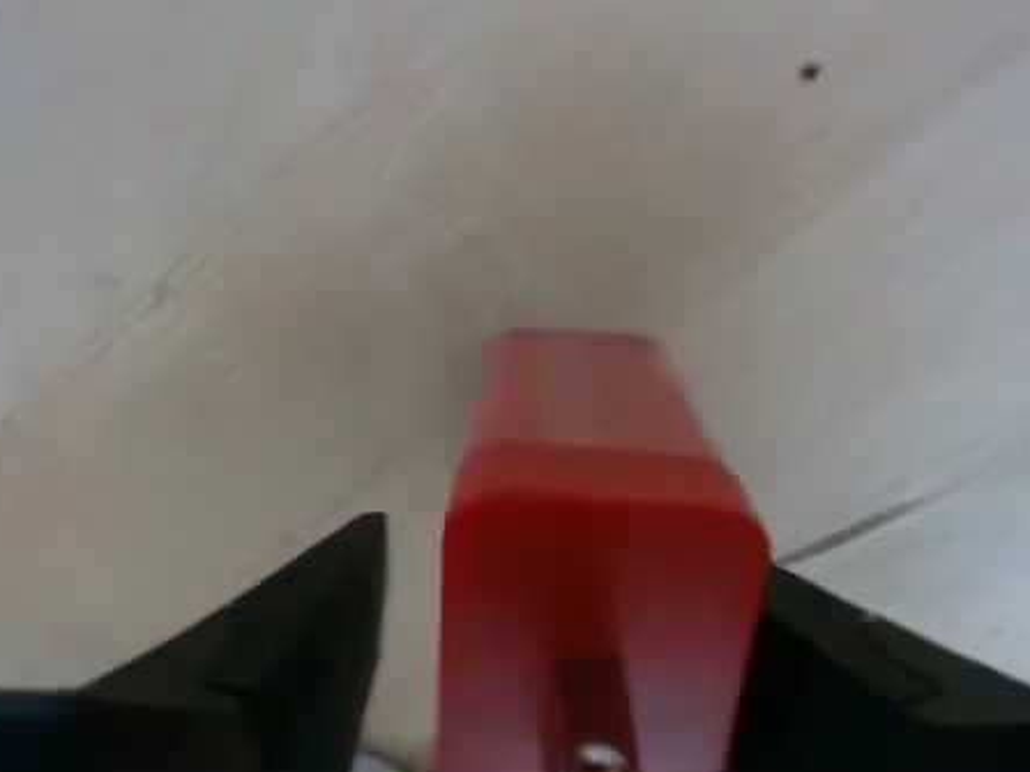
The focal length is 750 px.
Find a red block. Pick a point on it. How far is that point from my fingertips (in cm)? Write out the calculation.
Where the fingertips would meet: pixel (520, 548), depth: about 11.0 cm
Red block: pixel (595, 526), depth: about 6.1 cm
Ahead = object depth - fingertip depth = 6.1 - 11.0 = -4.9 cm
Right of the fingertips: about 0.2 cm
Down from the fingertips: about -1.0 cm
Straight-line distance = sqrt(ahead^2 + right^2 + down^2) = sqrt((-4.9)^2 + 0.2^2 + (-1.0)^2) = 5.0 cm
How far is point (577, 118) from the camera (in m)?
0.100
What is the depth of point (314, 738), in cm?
7.2
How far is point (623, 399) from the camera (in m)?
0.081
